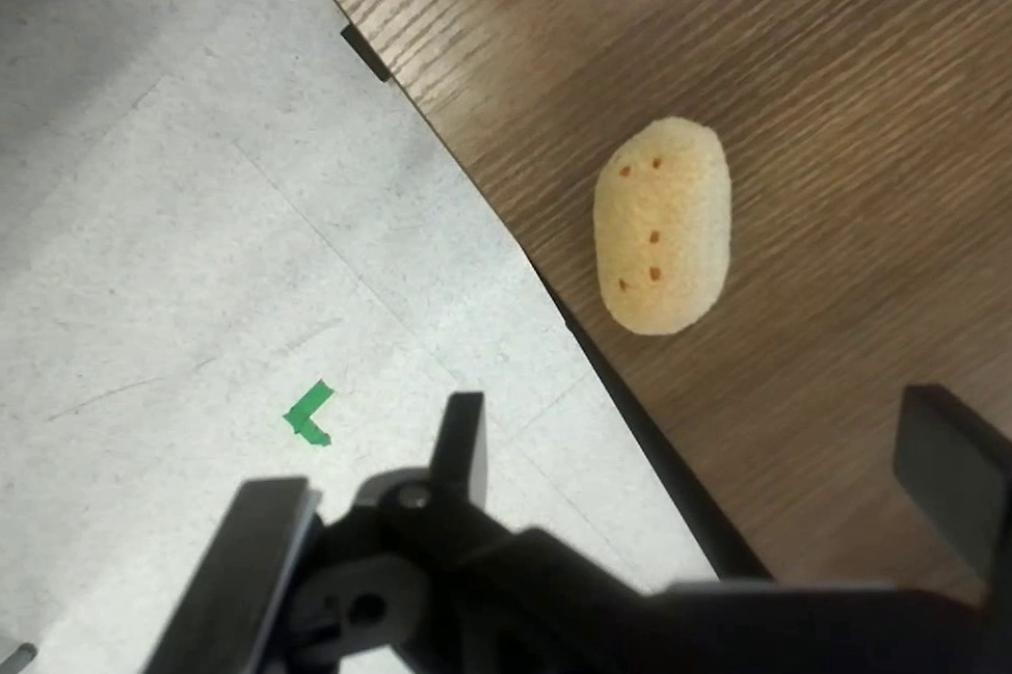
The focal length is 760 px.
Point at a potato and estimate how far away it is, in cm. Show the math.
Pixel: (665, 183)
Edge pixels: (660, 334), (663, 120)
Size in the image = sqrt((663 - 660)^2 + (334 - 120)^2) = 214 px
Actual size: about 6.0 cm
Distance = focal length * actual size / size in the image = 760 * 6.0 / 214 = 21.3 cm
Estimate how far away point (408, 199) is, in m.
0.94
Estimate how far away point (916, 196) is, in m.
0.24
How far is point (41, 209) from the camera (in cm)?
93.1
